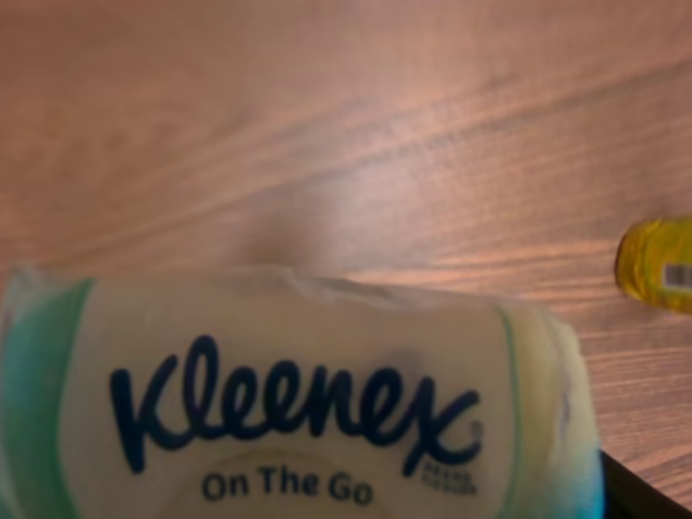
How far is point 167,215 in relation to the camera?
32.2cm

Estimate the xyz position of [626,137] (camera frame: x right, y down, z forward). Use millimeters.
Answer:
(203, -88, 339)

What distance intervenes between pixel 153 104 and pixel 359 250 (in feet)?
0.57

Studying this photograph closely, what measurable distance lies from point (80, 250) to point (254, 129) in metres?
0.15

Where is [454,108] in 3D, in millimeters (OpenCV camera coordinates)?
(77, -106, 332)

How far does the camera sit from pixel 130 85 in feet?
1.05

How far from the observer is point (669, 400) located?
13.61 inches

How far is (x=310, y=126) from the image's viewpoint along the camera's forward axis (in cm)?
32.7

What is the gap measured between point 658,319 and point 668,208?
0.08 meters

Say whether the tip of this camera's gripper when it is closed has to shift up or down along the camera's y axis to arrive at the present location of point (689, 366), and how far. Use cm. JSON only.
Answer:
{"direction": "down", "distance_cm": 4.6}

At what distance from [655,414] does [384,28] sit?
343 millimetres

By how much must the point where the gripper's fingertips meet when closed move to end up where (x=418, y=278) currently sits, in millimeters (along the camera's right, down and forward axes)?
(54, -20, 238)

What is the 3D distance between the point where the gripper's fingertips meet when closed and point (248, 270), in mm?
242

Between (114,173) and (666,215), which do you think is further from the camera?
(666,215)

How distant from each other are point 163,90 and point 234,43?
0.06 metres

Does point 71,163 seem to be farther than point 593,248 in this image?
No

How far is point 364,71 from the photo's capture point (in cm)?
32.8

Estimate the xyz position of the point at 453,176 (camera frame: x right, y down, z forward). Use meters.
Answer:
(0.076, -0.059, 0.333)

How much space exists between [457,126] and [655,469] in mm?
292

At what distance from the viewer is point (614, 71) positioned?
0.34 metres

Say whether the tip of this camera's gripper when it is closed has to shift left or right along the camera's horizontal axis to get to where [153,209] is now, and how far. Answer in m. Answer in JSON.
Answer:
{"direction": "left", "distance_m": 0.131}

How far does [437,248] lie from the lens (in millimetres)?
333

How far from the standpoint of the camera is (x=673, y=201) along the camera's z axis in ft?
1.12

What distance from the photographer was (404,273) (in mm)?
333
